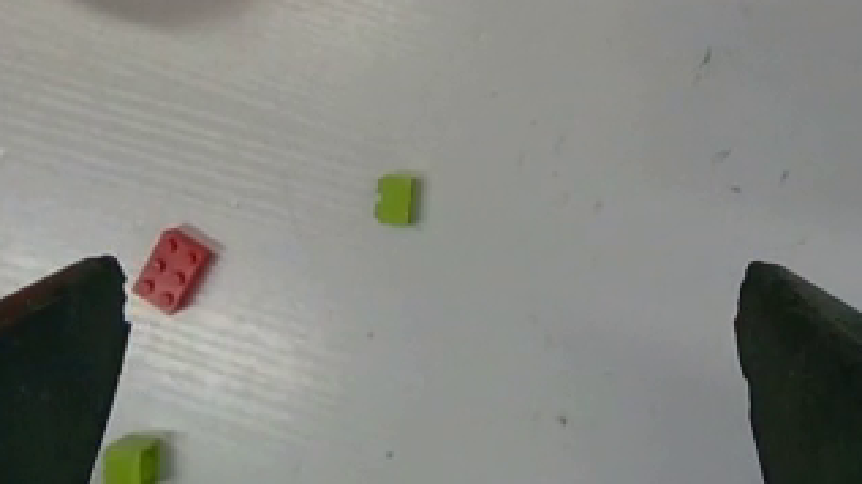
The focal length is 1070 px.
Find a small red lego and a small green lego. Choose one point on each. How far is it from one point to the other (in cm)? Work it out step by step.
Small red lego: at (180, 259), depth ≈ 35.5 cm
Small green lego: at (137, 458), depth ≈ 35.2 cm
Difference across the image ≈ 6.7 cm
Depth difference = 35.5 - 35.2 = 0.3 cm
Straight-line distance = √(difference across the image² + depth difference²) = √(6.7² + 0.3²) = 6.7 cm
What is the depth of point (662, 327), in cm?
34.2
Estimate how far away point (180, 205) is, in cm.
36.2
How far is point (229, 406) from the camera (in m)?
0.361
